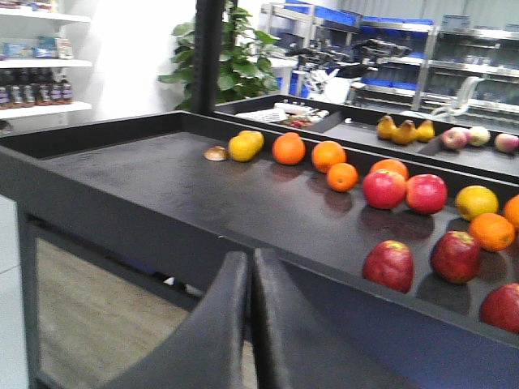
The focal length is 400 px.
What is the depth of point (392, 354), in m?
0.50
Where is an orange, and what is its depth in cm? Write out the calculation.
Pixel: (328, 153)
Endpoints: (313, 163), (341, 147)
Size in pixels = √((341 − 313)² + (163 − 147)²) = 32 px
True size ≈ 9.1 cm
Distance from the camera = focal length × true size ÷ size in pixels = 400 × 9.1 ÷ 32 = 113.8 cm
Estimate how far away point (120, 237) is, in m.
0.70
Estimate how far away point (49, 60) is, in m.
2.68
